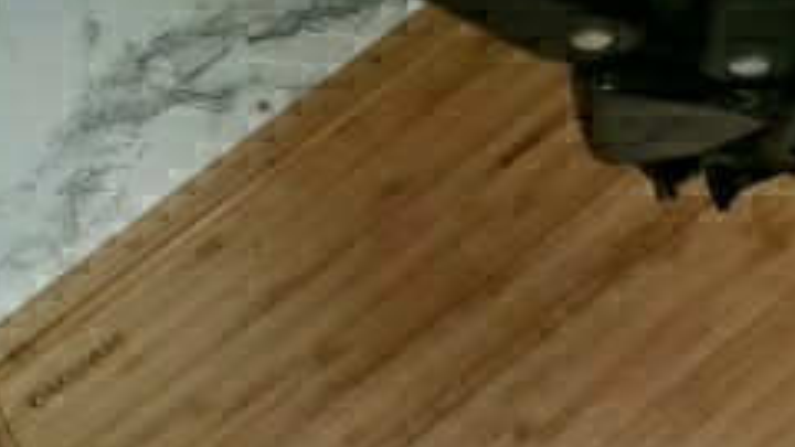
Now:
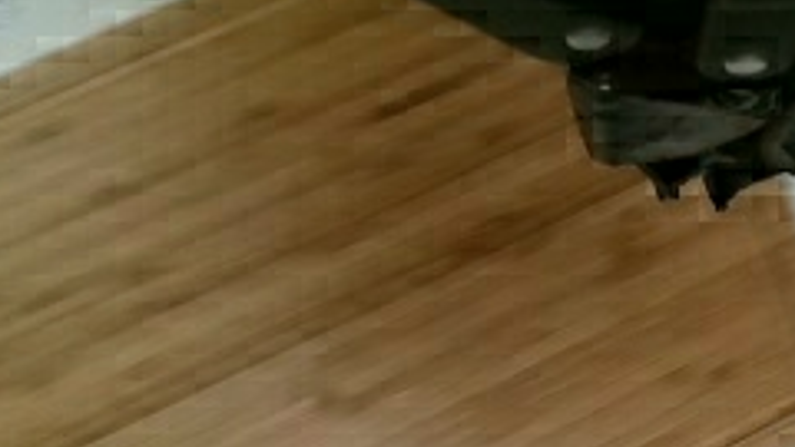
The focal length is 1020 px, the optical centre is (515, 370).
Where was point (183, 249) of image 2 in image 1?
[362, 323]
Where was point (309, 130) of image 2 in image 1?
[449, 188]
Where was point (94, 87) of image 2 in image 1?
[248, 197]
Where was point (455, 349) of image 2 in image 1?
[632, 356]
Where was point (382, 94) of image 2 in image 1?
[507, 140]
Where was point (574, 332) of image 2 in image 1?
[740, 315]
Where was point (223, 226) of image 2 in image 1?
[393, 293]
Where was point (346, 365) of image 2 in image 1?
[535, 395]
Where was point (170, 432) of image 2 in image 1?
out of view
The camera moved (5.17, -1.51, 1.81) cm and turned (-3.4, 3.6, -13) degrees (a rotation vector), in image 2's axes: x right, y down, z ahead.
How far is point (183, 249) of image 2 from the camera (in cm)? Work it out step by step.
In image 1: (362, 323)
Lens distortion: small
Without the rotation = (362, 323) rotated by (3.4, -3.6, 13) degrees = (317, 221)
Disparity in x = 317 - 183 = 134 px
Pixels from centre = 317 - 515 = -198 px
Depth = (focal length * move right - pixels from centre * move ahead) / disparity = (1020 * 5.17 - (-198) * 1.81) / 134 = (5273.4 - (-358.38)) / 134 = 5631.78 / 134 = 42.0 cm
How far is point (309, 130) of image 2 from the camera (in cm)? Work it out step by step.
In image 1: (449, 188)
Lens distortion: small
Without the rotation = (449, 188) rotated by (3.4, -3.6, 13) degrees = (434, 107)
Disparity in x = 434 - 309 = 125 px
Pixels from centre = 434 - 515 = -81 px
Depth = (focal length * move right - pixels from centre * move ahead) / disparity = (1020 * 5.17 - (-81) * 1.81) / 125 = (5273.4 - (-146.61)) / 125 = 5420.01 / 125 = 43.4 cm
